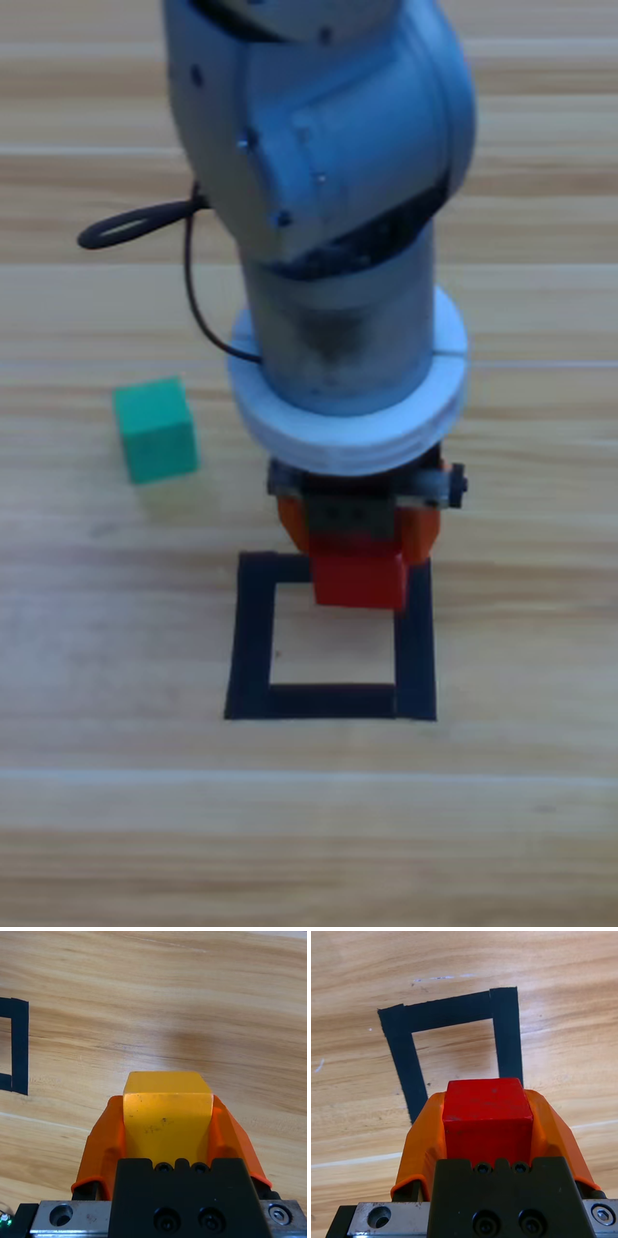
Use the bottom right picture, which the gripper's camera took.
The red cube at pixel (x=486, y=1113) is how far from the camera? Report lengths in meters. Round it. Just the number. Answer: 0.11
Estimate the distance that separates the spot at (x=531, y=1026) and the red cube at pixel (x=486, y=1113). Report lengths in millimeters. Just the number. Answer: 106
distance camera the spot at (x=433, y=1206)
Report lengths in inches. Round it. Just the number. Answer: 3
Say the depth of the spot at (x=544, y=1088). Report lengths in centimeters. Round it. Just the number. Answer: 21
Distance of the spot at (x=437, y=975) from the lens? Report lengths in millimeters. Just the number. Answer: 176
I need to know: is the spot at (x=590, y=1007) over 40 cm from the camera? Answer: No.
